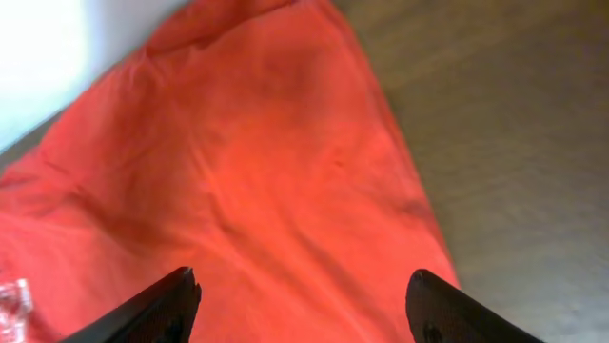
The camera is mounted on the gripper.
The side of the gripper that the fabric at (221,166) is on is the left.
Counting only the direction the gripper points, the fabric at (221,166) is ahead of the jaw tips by 7.6in.
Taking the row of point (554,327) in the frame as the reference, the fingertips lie above it.
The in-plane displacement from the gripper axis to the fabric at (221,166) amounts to 3.0in to the left and 1.8in down.
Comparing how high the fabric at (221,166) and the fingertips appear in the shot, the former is higher.
